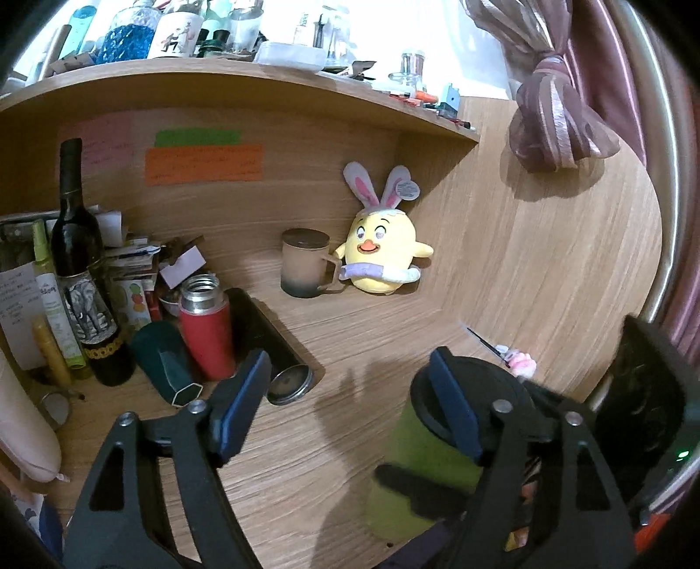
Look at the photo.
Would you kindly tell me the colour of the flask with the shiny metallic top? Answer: The flask with the shiny metallic top is red.
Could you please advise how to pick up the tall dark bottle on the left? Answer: Grip its body firmly and keep it upright
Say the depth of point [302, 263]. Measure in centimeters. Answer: approx. 47.8 cm
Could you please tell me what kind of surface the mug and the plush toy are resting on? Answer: A wood-grain desktop
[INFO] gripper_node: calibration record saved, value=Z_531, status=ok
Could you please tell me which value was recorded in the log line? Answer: The value recorded in the log line is Z_531.
